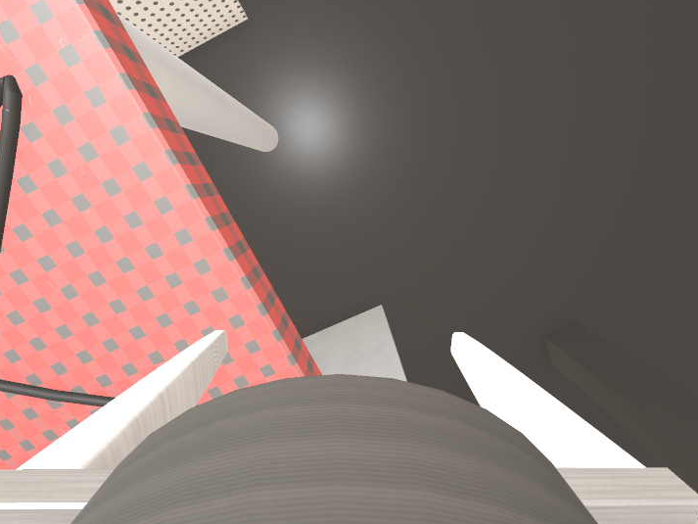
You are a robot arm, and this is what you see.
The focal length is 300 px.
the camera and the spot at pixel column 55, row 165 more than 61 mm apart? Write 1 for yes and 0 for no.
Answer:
1
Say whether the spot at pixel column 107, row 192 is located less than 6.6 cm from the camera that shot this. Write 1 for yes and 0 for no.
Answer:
0
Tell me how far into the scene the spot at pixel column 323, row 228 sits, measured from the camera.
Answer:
110.5 cm or so.
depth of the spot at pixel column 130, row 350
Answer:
Somewhere near 17.0 cm.
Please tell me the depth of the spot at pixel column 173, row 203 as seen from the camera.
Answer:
The depth is 14.9 cm.
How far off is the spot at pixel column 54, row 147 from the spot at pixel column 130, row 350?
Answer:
My estimate is 10.8 cm.
